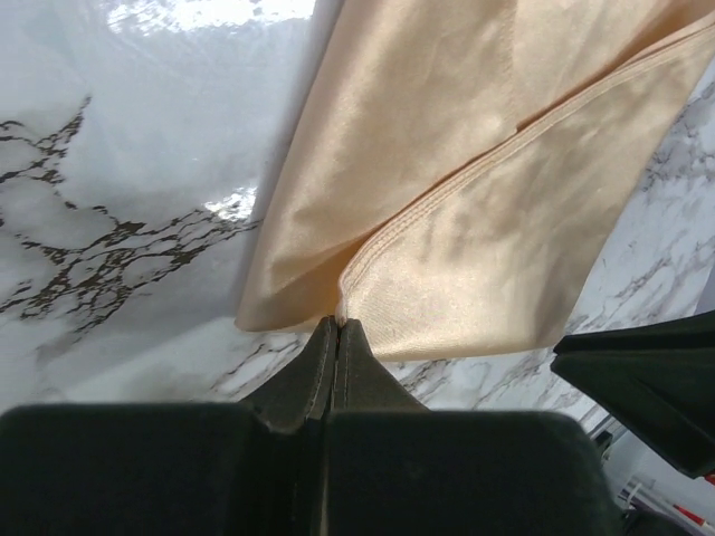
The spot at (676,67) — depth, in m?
about 0.239 m
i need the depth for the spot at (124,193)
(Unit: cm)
about 12.0 cm
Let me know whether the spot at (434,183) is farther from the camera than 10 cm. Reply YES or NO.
YES
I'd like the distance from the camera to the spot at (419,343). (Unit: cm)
about 20.0 cm
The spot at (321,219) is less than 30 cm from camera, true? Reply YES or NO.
YES
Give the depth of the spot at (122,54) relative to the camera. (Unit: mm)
about 107 mm
